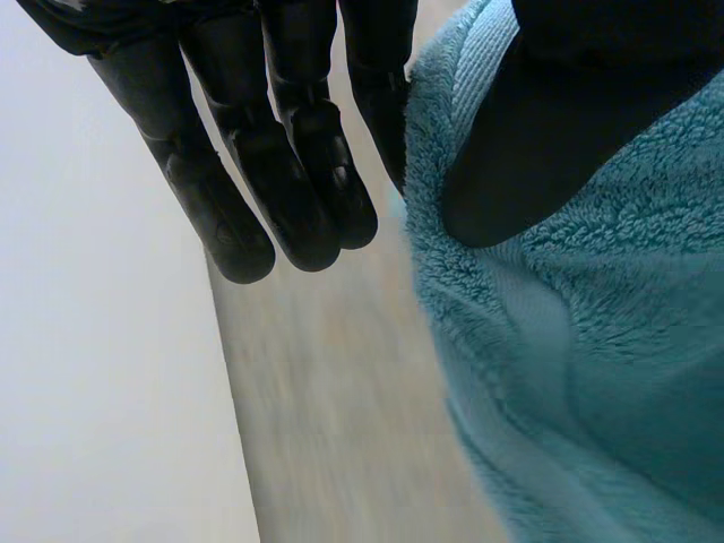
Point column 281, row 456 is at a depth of 624 mm.
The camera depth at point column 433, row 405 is 596 mm.
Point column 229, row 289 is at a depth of 684 mm.
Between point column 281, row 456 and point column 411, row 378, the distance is 215 mm.
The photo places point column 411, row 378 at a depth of 608 mm.
